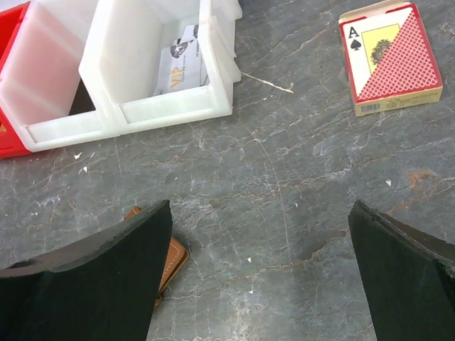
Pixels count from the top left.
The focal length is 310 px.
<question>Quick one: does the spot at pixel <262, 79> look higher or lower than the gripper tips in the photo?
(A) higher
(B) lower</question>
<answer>A</answer>
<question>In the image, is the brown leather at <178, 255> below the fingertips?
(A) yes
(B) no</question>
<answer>A</answer>
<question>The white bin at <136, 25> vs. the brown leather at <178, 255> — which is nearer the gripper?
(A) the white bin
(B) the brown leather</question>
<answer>B</answer>
